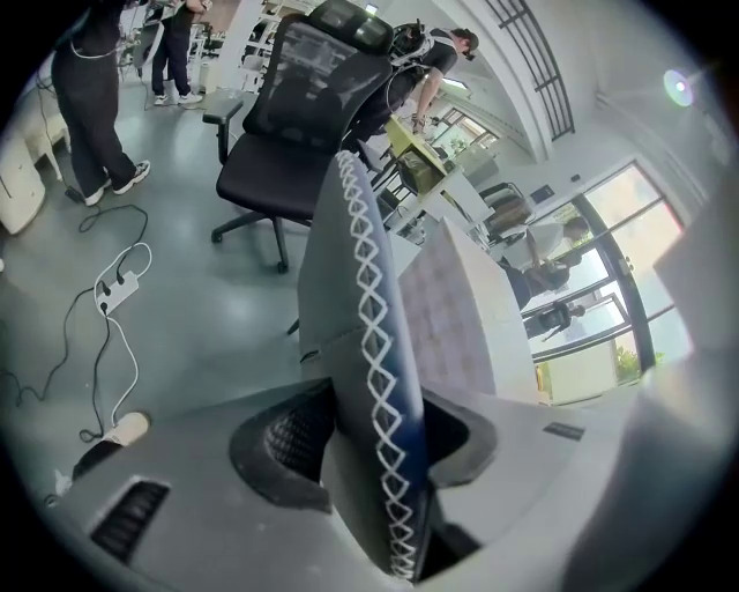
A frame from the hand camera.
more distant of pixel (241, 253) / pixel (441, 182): pixel (241, 253)
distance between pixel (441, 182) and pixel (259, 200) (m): 0.698
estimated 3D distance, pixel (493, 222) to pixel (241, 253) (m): 3.886
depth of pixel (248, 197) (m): 0.456
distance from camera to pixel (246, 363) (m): 0.630
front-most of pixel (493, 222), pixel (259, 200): pixel (259, 200)
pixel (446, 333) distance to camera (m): 0.382
